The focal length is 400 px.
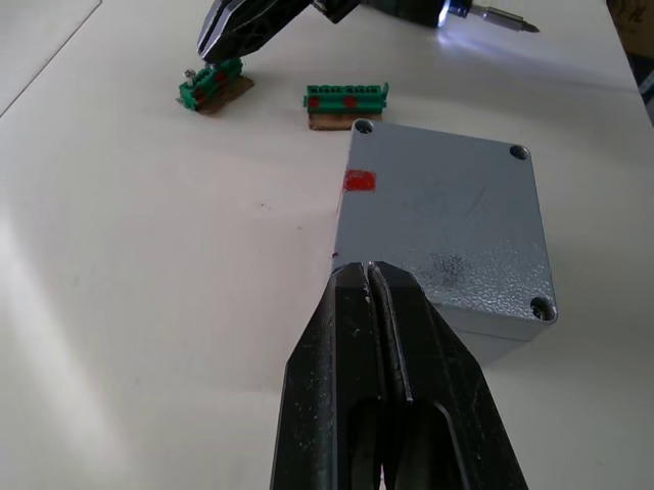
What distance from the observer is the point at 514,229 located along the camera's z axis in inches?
5.56

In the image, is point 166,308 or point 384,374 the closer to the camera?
point 384,374

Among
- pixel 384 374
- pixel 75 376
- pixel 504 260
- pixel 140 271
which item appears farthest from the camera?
pixel 140 271

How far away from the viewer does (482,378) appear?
0.206 feet

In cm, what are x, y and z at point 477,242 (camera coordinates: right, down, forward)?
(5.1, 0.0, 13.7)

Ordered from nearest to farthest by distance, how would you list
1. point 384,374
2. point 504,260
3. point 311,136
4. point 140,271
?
point 384,374
point 504,260
point 140,271
point 311,136

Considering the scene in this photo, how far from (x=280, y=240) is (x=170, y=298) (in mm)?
56

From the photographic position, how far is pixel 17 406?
0.497 feet

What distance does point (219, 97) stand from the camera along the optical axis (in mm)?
245

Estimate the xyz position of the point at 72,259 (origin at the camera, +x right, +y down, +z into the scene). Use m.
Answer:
(-0.119, 0.007, 0.185)

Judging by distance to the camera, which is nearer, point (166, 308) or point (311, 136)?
point (166, 308)

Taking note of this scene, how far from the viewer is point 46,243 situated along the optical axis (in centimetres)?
18.9

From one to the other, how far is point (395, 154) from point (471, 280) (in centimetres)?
5.7

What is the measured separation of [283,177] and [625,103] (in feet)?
0.779

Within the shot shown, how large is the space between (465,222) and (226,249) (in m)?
0.109

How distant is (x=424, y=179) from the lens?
0.150m

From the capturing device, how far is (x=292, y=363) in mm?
66

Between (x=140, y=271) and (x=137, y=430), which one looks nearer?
(x=137, y=430)

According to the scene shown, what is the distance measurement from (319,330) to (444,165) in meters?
0.105

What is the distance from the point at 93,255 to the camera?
0.186 m

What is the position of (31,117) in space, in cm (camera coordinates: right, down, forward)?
(-17.3, -7.3, 23.1)

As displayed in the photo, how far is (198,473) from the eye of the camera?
0.142 metres

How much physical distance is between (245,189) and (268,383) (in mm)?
100
